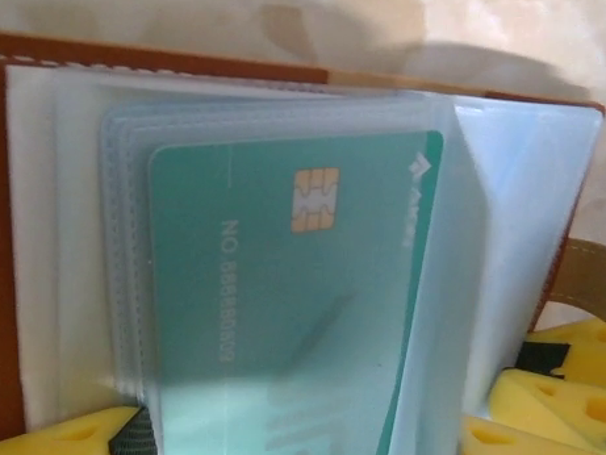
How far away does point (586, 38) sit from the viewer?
0.143 metres

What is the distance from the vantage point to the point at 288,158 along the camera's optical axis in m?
0.085

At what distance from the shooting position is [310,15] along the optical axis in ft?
0.306

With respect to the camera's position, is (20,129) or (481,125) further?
(481,125)

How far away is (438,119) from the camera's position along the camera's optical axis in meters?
0.103

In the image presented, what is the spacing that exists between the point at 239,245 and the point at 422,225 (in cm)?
4.3

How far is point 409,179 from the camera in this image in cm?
10.2

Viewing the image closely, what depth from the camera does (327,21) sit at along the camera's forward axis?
9.6 cm

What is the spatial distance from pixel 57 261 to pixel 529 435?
7.5 centimetres

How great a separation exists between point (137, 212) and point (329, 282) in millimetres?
39

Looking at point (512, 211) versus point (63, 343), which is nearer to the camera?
point (63, 343)

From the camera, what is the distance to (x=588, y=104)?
15.1cm

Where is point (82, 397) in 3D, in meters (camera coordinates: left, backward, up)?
(0.036, -0.083, -0.028)

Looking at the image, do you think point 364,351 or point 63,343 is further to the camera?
point 364,351

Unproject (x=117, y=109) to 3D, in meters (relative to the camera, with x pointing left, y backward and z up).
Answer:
(0.026, -0.071, 0.016)

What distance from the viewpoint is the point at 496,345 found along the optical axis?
141 mm

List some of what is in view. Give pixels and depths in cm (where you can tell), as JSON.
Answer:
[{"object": "teal plastic credit card", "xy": [279, 321], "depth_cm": 9.4}, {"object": "top clear blue-grey sleeve", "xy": [501, 255]}]

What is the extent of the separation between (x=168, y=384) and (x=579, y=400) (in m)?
0.104
